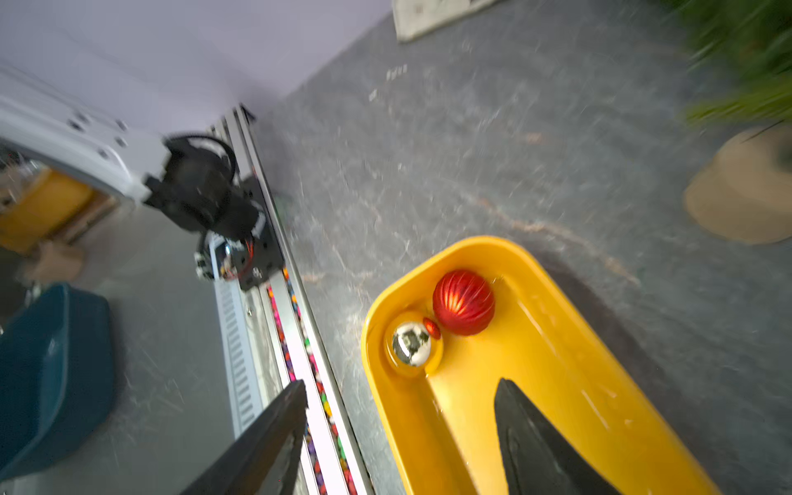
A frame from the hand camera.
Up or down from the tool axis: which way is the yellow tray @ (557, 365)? down
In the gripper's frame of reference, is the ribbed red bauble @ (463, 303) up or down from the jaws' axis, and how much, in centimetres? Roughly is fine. down by 7 cm
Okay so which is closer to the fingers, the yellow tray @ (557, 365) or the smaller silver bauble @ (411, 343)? the smaller silver bauble
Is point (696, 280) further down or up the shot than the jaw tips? up
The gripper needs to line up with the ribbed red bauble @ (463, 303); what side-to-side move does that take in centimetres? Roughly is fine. right by 6 cm
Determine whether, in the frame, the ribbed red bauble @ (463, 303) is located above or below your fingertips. above
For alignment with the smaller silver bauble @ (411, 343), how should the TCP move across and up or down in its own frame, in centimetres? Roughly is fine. right by 1 cm, then down by 10 cm
